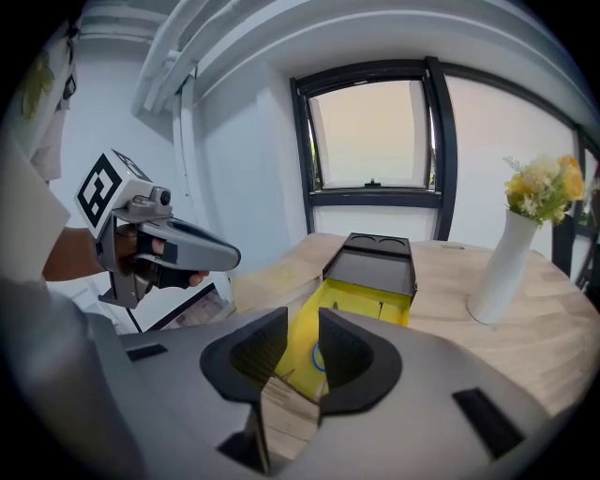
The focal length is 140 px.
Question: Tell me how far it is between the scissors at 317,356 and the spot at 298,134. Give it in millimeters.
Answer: ~1110 millimeters

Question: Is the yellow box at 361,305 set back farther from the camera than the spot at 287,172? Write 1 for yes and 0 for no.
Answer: 0

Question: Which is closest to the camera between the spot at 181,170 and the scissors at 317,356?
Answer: the scissors at 317,356

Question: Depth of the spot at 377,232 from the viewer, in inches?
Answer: ~36.5 inches

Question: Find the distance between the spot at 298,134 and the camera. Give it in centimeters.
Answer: ~83.3 centimeters

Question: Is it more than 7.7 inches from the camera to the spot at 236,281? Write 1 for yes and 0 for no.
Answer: 1

